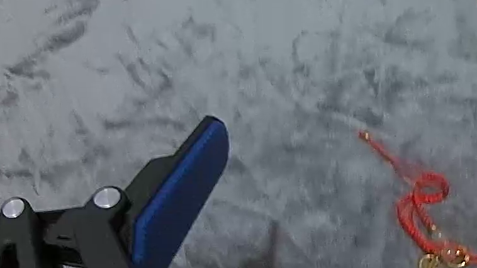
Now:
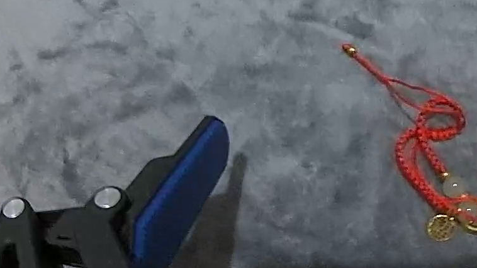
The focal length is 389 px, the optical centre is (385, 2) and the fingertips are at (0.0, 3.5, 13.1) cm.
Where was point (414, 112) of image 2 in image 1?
[411, 183]
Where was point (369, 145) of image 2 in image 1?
[378, 206]
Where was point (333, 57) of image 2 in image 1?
[352, 140]
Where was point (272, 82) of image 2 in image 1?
[305, 158]
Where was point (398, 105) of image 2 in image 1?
[400, 178]
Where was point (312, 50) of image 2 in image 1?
[336, 134]
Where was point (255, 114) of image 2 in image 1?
[294, 182]
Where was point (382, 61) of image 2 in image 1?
[388, 144]
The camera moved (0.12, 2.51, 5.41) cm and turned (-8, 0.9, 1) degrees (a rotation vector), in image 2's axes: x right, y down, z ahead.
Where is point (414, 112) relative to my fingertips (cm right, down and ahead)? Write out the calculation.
Match in image 1: (411, 183)
Lens distortion: too large to triangulate
Depth ≈ 14.6 cm
Right of the camera ≈ 1.1 cm
Down from the camera ≈ 4.3 cm
Offset = (right, down, depth) - fingertips = (1.1, 4.3, 14.6) - (0.0, 3.5, 13.1) = (1.1, 0.8, 1.5) cm
Between the fingers? maybe
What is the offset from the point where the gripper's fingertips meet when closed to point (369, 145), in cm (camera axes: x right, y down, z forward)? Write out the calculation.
Match in image 1: (378, 206)
Lens distortion: too large to triangulate
Depth ≈ 13.6 cm
Right of the camera ≈ -0.6 cm
Down from the camera ≈ 5.2 cm
Offset = (right, down, depth) - fingertips = (-0.6, 5.2, 13.6) - (0.0, 3.5, 13.1) = (-0.6, 1.7, 0.5) cm
Between the fingers? no
